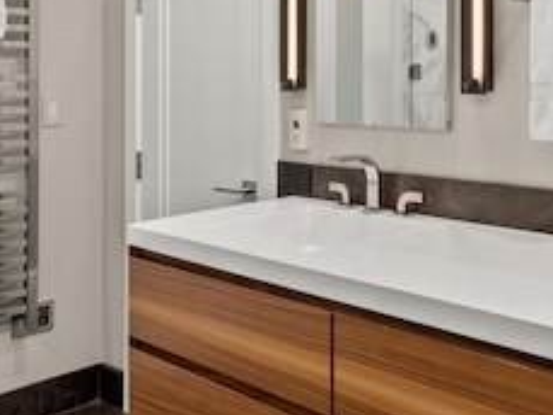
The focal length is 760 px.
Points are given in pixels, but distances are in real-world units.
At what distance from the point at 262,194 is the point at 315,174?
23cm

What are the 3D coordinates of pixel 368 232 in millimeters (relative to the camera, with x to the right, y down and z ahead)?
(231, 59, 1902)

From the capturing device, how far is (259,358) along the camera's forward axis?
160cm

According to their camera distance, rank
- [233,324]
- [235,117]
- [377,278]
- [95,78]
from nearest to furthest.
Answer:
[377,278], [233,324], [235,117], [95,78]

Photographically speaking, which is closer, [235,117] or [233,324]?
[233,324]

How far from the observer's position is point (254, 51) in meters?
2.40

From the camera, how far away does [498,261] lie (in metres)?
1.59

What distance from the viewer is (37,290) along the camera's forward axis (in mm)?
3064

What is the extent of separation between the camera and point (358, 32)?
2.07 metres

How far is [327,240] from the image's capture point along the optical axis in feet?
6.39

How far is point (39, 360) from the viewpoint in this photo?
10.3 feet

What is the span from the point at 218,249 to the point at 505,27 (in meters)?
0.82

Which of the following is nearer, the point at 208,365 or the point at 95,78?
the point at 208,365

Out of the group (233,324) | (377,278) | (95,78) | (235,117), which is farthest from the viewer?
(95,78)

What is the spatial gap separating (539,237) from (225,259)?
680 millimetres

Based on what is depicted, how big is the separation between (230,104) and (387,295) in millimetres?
1350

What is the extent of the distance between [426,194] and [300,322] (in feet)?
1.98

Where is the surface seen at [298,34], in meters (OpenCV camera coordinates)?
(0.07, -0.51, 2.22)

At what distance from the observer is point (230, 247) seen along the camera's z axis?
1.65m

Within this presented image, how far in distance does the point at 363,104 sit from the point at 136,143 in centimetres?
114

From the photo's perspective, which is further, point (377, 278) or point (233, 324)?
point (233, 324)

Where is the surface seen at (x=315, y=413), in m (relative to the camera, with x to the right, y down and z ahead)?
(0.08, 0.37, 1.49)

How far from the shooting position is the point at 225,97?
2.54 m
